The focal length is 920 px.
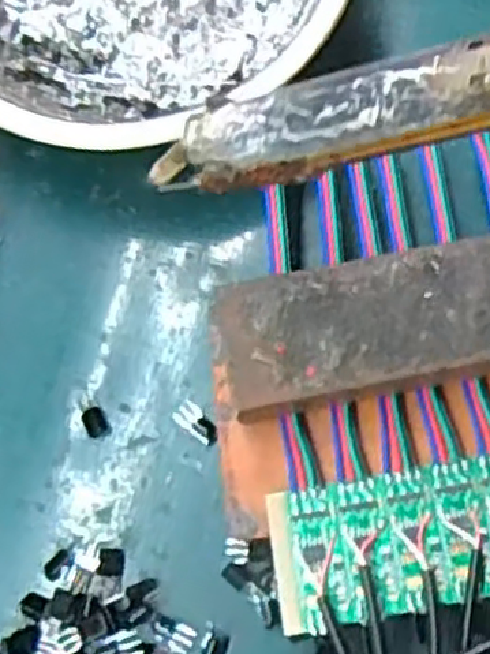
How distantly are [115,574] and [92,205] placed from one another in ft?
0.343

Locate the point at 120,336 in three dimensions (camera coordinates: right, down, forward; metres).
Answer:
(-0.035, 0.002, 0.269)

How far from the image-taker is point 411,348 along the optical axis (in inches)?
8.65

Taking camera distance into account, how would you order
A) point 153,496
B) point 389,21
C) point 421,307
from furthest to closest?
point 389,21 → point 153,496 → point 421,307

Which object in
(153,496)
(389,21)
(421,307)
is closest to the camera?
(421,307)

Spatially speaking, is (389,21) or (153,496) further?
(389,21)

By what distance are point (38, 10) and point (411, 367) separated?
16.3 cm

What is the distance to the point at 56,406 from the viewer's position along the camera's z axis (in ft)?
0.876

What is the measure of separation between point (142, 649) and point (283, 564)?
44mm

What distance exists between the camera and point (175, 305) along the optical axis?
0.269 m

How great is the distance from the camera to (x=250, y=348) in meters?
0.225

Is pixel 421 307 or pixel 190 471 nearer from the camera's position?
pixel 421 307

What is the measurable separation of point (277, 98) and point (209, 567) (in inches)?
5.28

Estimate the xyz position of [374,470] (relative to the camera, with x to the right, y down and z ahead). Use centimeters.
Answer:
(3.3, 3.6, 23.4)

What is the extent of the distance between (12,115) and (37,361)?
0.227 ft

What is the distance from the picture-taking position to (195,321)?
266 millimetres

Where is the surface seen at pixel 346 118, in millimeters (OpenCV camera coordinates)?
(18, -37, 159)

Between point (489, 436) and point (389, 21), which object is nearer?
point (489, 436)

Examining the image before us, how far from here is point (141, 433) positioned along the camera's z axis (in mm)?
262

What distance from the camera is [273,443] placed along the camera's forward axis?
0.797ft

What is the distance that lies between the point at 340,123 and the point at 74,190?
13.9 cm

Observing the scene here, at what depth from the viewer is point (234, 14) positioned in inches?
10.78

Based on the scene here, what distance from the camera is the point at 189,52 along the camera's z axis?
0.273 metres
